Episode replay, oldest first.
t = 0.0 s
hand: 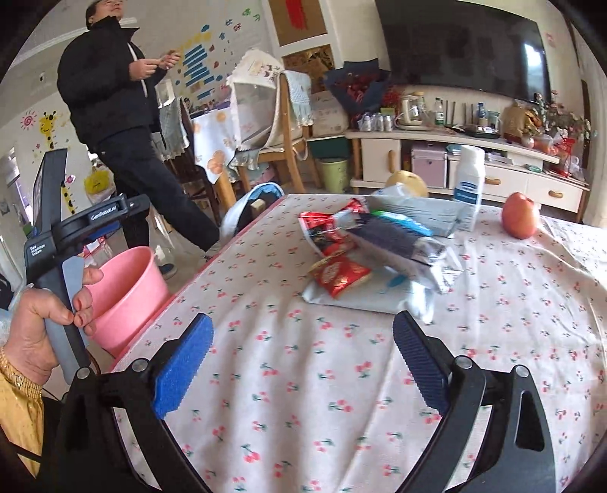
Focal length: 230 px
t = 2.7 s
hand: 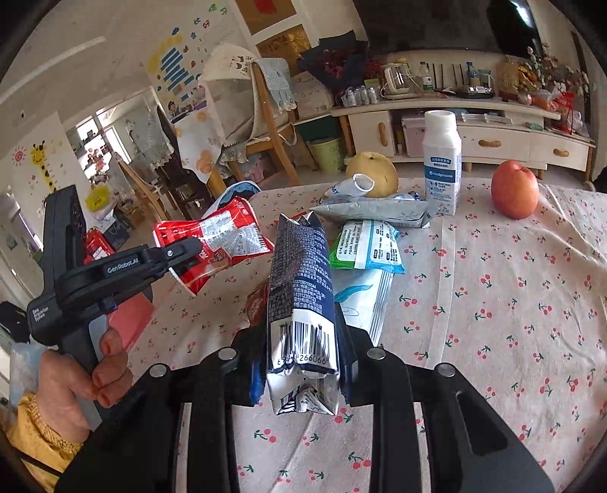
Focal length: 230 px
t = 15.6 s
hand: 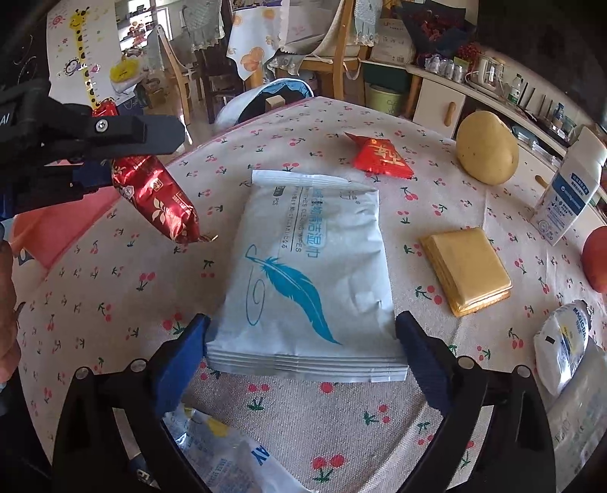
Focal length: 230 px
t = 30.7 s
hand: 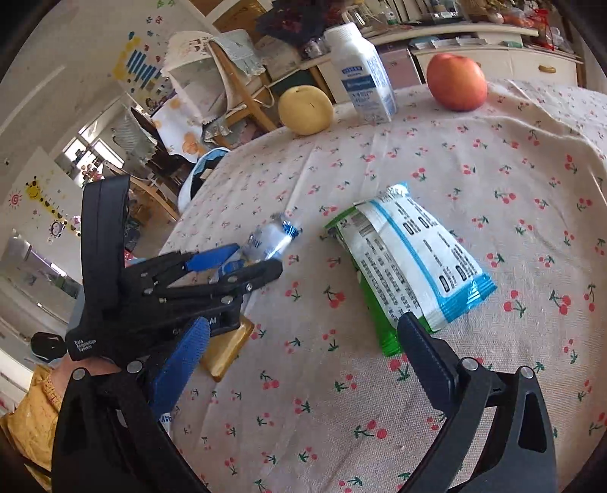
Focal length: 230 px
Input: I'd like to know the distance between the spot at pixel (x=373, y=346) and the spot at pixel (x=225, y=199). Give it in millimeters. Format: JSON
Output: {"value_mm": 308}
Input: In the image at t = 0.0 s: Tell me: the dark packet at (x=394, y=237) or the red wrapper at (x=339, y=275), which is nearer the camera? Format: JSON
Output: {"value": "dark packet"}
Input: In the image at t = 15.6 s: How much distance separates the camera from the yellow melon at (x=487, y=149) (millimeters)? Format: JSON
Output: {"value_mm": 164}
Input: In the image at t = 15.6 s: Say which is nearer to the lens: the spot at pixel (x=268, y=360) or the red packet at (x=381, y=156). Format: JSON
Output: {"value": "spot at pixel (x=268, y=360)"}
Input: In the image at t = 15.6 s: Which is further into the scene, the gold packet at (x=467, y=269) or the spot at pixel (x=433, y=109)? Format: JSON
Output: {"value": "spot at pixel (x=433, y=109)"}
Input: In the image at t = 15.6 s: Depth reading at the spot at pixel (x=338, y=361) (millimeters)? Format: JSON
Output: {"value_mm": 91}
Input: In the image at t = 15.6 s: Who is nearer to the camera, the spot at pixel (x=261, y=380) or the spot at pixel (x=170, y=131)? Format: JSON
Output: {"value": "spot at pixel (x=170, y=131)"}
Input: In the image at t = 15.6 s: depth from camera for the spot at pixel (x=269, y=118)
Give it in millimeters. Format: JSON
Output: {"value_mm": 283}
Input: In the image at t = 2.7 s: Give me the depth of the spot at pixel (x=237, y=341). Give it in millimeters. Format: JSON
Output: {"value_mm": 86}
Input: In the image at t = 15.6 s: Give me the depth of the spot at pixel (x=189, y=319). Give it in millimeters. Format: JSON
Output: {"value_mm": 117}
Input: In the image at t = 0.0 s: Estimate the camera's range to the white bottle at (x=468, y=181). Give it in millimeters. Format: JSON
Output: {"value_mm": 276}
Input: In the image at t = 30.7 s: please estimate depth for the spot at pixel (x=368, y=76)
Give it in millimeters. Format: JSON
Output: {"value_mm": 201}
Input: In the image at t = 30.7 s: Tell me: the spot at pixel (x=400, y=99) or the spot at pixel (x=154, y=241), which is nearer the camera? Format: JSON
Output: {"value": "spot at pixel (x=400, y=99)"}
